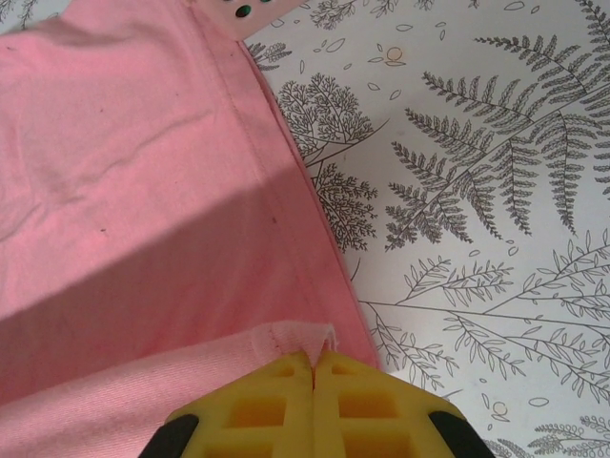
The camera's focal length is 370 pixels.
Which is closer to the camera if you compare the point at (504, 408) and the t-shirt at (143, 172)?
point at (504, 408)
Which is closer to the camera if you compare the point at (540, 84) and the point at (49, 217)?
point at (540, 84)
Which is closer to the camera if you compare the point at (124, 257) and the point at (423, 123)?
point at (423, 123)
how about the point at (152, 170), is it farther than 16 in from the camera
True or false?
False.
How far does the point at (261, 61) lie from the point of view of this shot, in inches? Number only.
8.3
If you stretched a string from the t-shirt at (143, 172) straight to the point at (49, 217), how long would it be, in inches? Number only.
3.1
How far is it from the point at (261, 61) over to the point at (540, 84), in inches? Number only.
5.6
